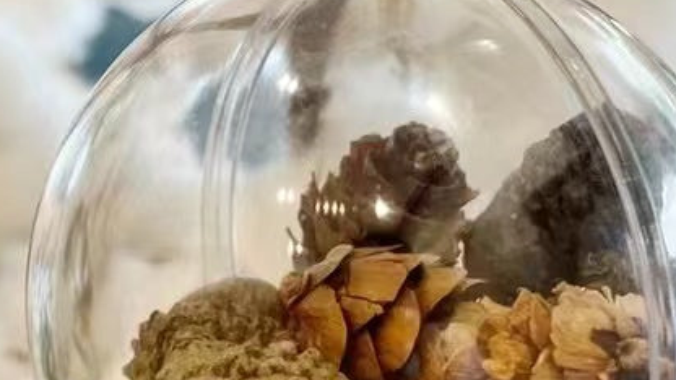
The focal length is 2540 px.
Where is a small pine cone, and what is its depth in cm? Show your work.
Pixel: (551, 216)
Opposite edges: (489, 294), (632, 122)
Size in pixels = √((632 − 489)² + (294 − 122)²) = 224 px
Actual size ≈ 2.1 cm
Distance from the camera = focal length × actual size ÷ size in pixels = 2540 × 2.1 ÷ 224 = 23.8 cm
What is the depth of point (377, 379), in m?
0.23
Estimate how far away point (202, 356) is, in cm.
24.0
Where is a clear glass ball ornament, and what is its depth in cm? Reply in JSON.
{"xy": [394, 297], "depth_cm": 23.4}
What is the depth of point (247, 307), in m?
0.24
